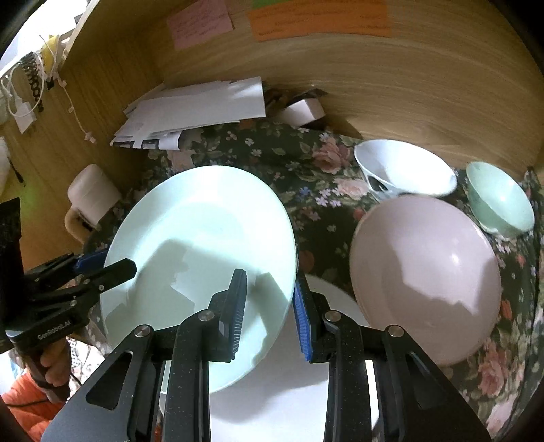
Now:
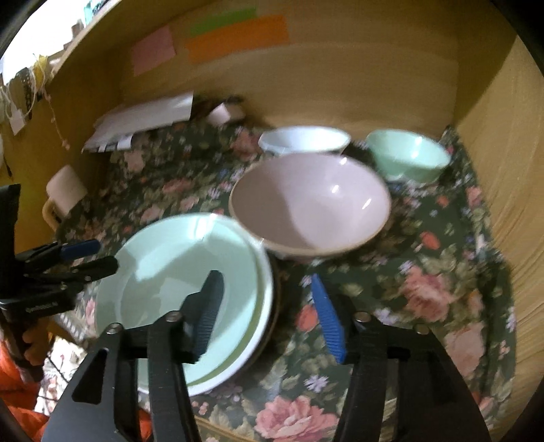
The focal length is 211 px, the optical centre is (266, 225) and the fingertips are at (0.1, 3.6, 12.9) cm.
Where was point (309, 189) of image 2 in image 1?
[418, 241]
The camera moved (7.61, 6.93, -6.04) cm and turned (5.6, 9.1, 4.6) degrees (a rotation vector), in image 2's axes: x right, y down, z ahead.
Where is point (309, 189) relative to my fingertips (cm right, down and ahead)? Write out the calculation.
Match in image 1: (418, 241)
Lens distortion: too large to triangulate
Depth: about 25.6 cm
Right of the camera: about 5.3 cm
Down from the camera: about -4.5 cm
From the fingertips = (right, down, depth) - fingertips = (5.3, -4.5, 25.6) - (0.1, 3.6, 12.9) = (5.2, -8.1, 12.7) cm
Between the fingers? no
